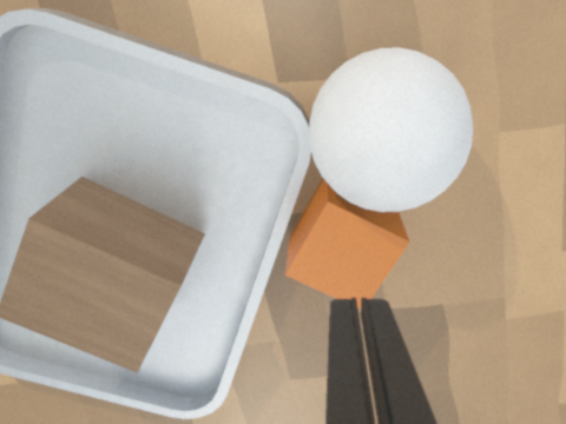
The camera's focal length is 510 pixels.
With the gripper as reference, the tray at (146, 157) sits to the left.
Lining up the fingers on the ball at (390, 130) means moving them 0.02 metres right and 0.02 metres up.
The separation between the fingertips and the block at (98, 272) measures 0.15 metres.
For the fingertips to be even with the block at (343, 246), the arm must advance 0.11 metres.
In this image, pixel (462, 331) sits on the gripper's right.
From the fingertips, the distance to pixel (263, 110) comes to 0.15 metres.
